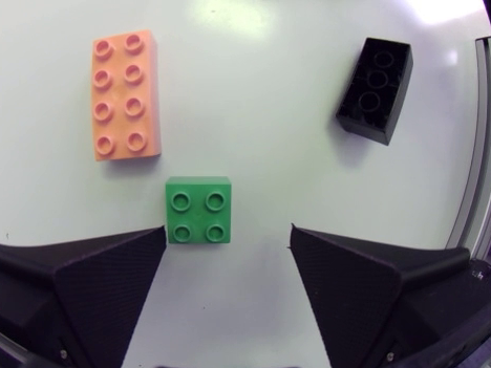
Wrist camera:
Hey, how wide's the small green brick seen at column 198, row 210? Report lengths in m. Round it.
about 0.03 m
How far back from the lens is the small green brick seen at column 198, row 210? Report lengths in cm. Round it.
about 11 cm
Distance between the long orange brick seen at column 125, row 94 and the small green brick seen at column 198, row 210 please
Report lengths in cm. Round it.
about 7 cm
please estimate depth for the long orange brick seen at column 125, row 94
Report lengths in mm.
about 101 mm
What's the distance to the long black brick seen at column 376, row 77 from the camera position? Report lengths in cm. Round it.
about 11 cm
